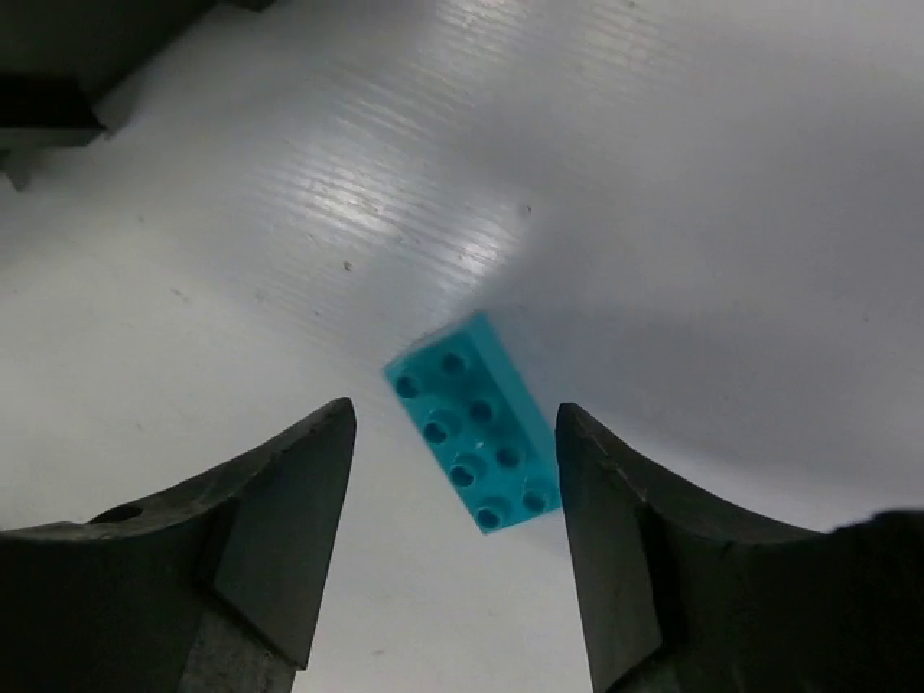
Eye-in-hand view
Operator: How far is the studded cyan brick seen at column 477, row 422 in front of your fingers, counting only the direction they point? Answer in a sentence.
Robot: The studded cyan brick seen at column 477, row 422 lies ahead of the gripper tips, along the gripper axis, by 10mm.
